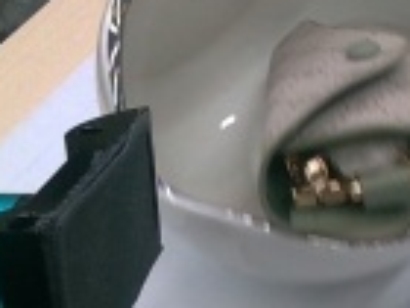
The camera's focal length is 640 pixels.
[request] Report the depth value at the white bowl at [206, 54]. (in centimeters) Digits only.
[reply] 23.8
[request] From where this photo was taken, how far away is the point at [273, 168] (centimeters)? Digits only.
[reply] 16.3
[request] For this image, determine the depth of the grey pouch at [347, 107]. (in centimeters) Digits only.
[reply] 16.2
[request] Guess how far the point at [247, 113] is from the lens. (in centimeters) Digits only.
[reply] 24.8
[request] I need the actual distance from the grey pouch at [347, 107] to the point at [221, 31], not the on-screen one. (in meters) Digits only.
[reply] 0.088
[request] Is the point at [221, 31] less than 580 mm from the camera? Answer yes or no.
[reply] Yes.
